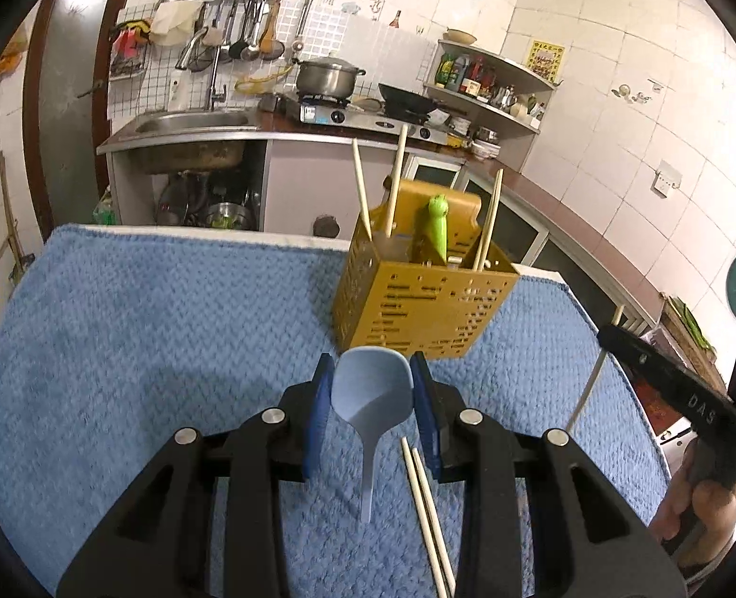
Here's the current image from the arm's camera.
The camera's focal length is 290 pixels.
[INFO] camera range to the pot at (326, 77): 89.6 cm.
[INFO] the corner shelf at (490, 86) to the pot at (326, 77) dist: 110.2 cm.
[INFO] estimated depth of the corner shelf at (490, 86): 133.4 cm.
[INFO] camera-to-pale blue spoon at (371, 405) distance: 10.7 cm.
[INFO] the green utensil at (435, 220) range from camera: 26.4 cm.
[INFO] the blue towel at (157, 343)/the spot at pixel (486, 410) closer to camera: The blue towel at (157, 343).
